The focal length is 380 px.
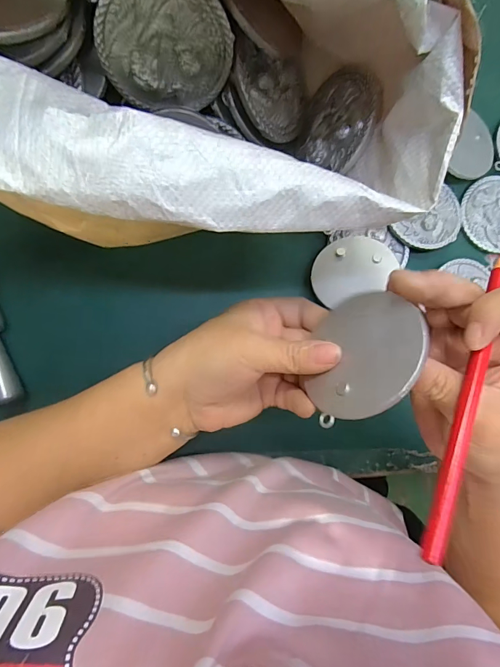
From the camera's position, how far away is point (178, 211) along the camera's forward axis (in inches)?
7.00

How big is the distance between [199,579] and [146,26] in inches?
11.28

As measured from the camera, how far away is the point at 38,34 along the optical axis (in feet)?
0.62

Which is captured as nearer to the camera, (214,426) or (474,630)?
(474,630)

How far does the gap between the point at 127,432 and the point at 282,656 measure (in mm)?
133

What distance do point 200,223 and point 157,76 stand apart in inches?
4.49

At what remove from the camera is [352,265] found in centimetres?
33.0

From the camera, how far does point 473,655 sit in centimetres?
15.5

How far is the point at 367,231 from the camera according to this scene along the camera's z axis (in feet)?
1.13

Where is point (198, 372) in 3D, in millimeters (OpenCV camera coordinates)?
(-29, 22, 214)

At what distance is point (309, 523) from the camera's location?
224 mm

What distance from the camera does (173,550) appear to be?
0.18m

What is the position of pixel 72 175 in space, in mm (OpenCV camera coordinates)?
(-75, -67, 165)

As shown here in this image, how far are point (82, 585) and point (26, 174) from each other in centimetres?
17.4

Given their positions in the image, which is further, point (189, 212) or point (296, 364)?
point (296, 364)

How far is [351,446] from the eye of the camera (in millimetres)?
330

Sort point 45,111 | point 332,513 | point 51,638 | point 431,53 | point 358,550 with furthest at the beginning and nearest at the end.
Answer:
1. point 332,513
2. point 358,550
3. point 431,53
4. point 45,111
5. point 51,638

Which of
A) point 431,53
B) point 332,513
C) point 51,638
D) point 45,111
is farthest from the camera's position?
point 332,513

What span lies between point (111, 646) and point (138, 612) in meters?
0.02

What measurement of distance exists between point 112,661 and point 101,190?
18.5 cm

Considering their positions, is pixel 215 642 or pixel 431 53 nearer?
pixel 215 642

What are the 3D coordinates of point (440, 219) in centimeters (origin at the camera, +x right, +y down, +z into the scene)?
(17.7, -10.5, 34.9)

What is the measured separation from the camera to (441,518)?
163 mm
